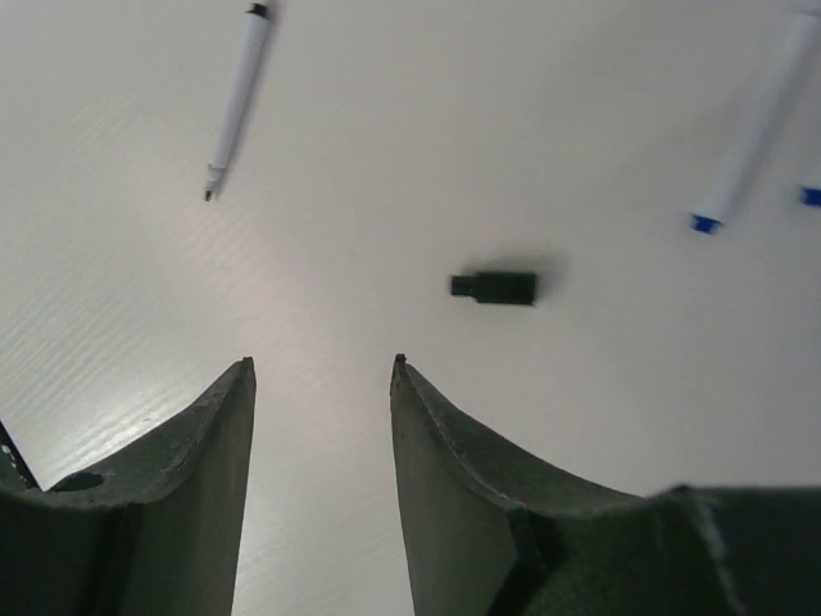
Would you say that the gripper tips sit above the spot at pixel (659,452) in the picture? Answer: yes
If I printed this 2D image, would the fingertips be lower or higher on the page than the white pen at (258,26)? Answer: lower
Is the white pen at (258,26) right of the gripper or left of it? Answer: left
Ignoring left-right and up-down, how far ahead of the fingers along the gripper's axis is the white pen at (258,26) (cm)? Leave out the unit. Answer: 16.5
